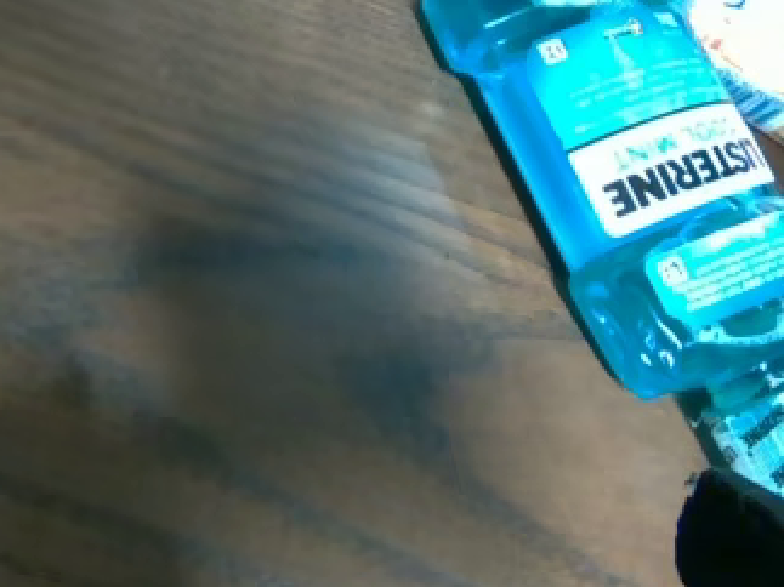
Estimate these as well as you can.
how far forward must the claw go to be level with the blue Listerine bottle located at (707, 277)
Around 9.5 centimetres.

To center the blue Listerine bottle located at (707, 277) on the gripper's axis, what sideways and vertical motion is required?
Right by 9.9 centimetres, down by 2.0 centimetres.

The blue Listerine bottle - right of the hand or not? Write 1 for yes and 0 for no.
1

